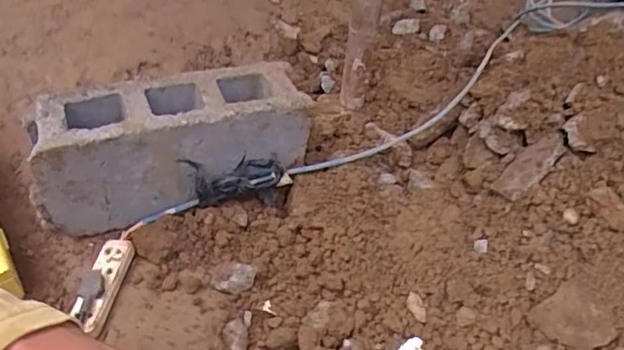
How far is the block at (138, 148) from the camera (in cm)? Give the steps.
Edges: (30, 168), (310, 119)
True size ≈ 43.5 cm
Size in the image = √((310 − 30)² + (168 − 119)²) = 284 px
Focal length ≈ 530 px
Distance from the camera = focal length × true size ÷ size in the image = 530 × 43.5 ÷ 284 = 81.2 cm
